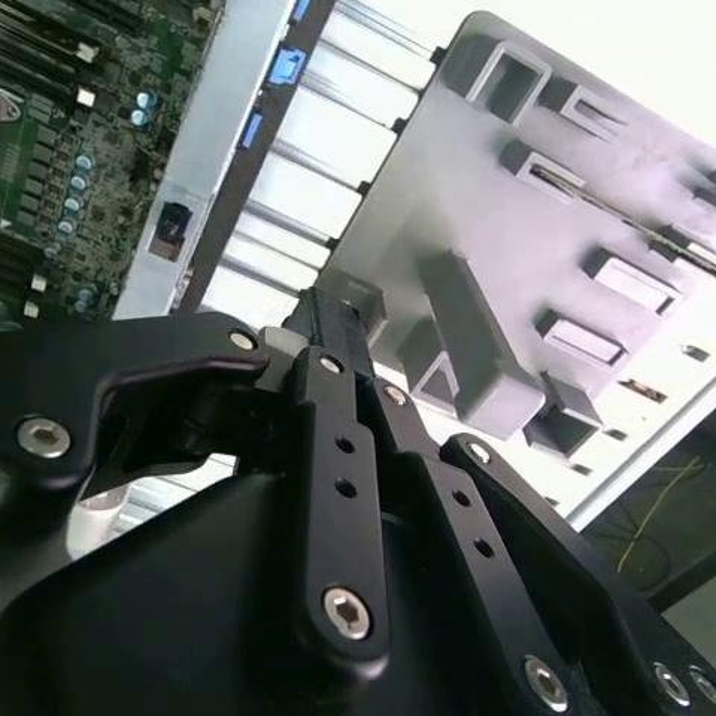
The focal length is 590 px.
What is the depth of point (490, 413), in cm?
25.4
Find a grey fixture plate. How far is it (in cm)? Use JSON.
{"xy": [457, 193], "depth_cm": 34.5}
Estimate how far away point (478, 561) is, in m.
0.081
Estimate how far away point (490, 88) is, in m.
0.305
